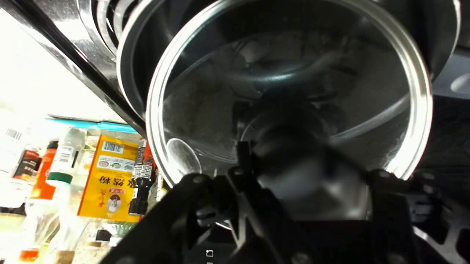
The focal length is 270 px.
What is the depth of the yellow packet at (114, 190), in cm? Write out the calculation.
Physical span ≈ 16.3 cm
Edge pixels: (107, 218), (127, 142)
Apparent span = sqrt((127 - 107)^2 + (218 - 142)^2) = 79 px
Depth = focal length * physical span / apparent span = 270 * 16.3 / 79 = 55.7 cm
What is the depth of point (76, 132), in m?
0.548
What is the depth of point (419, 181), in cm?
11.6
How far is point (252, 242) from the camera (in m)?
0.086
